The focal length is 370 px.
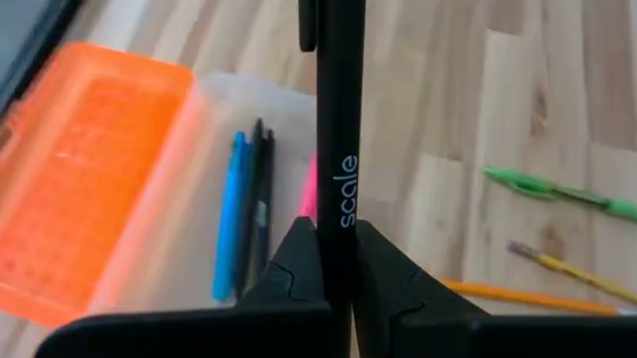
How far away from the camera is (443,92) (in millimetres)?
334

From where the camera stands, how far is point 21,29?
14.81 inches

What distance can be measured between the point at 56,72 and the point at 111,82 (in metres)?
0.044

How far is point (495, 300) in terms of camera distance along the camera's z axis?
273 mm

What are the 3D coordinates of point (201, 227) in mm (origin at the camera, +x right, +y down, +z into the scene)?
(-93, 39, 293)

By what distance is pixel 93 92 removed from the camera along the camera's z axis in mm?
333

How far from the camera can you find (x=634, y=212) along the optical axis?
0.941ft

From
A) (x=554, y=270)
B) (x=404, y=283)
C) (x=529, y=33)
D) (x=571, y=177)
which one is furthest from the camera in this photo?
(x=529, y=33)

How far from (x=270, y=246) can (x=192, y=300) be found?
69mm

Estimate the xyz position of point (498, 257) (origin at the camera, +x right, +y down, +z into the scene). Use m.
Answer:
(0.136, 0.060, 0.283)

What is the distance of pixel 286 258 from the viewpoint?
0.079 metres

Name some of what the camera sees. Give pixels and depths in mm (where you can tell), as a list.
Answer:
- black pen (340,103): 80 mm
- clear box (241,215)

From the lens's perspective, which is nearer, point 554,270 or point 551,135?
point 554,270

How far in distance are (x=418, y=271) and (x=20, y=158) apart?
1.163 feet

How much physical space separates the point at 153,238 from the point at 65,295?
0.243 ft

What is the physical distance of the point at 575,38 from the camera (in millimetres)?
352

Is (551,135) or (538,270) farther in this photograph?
(551,135)

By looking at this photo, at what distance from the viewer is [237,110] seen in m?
0.324
